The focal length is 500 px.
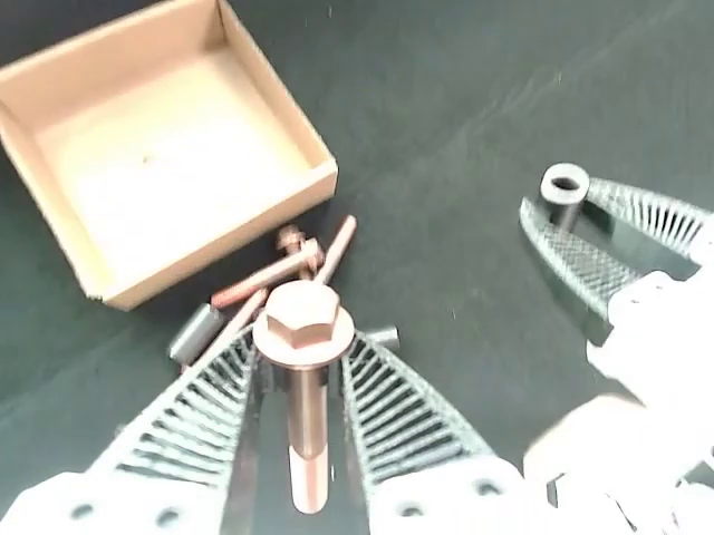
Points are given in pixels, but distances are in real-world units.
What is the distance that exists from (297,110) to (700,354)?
261 millimetres

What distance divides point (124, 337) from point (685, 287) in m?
0.284

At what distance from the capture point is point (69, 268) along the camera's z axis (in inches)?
12.33

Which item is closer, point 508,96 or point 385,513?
point 385,513

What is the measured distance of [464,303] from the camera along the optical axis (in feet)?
1.040

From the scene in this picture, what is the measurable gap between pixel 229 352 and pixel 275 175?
0.245 metres

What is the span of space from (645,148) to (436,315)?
7.79 inches

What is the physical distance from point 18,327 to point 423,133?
286 mm

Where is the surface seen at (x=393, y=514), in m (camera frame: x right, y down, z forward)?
(0.005, 0.036, 0.074)

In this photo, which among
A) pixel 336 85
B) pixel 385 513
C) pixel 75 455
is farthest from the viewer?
pixel 336 85

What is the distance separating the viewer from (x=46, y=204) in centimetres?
28.1

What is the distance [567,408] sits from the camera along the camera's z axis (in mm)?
302

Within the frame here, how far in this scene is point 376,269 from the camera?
0.321 m

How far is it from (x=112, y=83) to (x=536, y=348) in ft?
1.091

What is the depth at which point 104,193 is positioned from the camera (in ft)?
1.080

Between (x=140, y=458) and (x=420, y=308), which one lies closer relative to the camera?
(x=140, y=458)

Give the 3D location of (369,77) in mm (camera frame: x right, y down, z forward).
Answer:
(10, -140, 369)

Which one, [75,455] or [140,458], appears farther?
[75,455]

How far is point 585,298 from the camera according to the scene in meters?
0.182

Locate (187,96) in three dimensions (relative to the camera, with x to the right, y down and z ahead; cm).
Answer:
(-11.8, -12.1, 35.5)

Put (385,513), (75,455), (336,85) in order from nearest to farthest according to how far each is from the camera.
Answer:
(385,513) < (75,455) < (336,85)

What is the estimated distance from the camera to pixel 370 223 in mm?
331

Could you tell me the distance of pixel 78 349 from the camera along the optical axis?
0.976 ft
